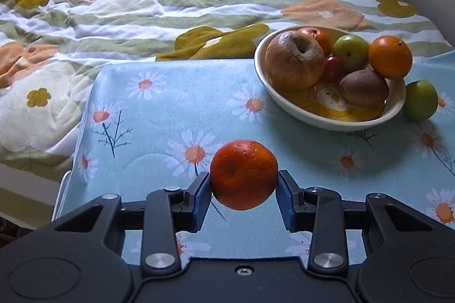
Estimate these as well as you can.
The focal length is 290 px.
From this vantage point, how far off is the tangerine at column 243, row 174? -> The tangerine at column 243, row 174 sits about 13.7 centimeters away.
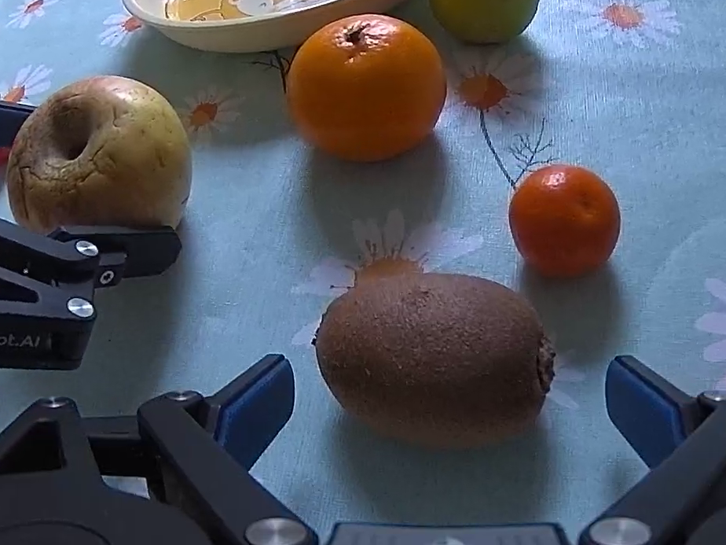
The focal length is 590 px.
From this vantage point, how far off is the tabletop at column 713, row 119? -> The tabletop at column 713, row 119 sits about 23.6 centimeters away.
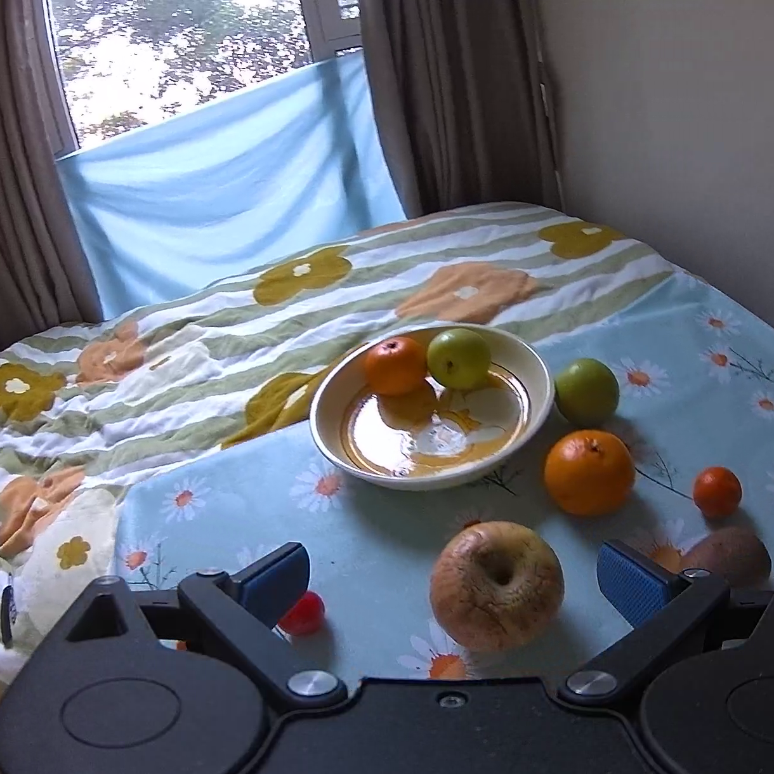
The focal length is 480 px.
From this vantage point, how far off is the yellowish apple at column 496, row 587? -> The yellowish apple at column 496, row 587 sits about 22.9 centimeters away.
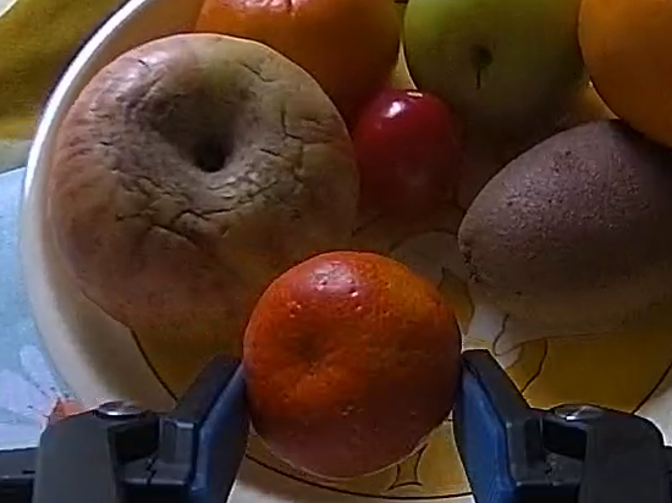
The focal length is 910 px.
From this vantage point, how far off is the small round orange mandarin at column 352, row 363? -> The small round orange mandarin at column 352, row 363 sits about 13.5 centimeters away.
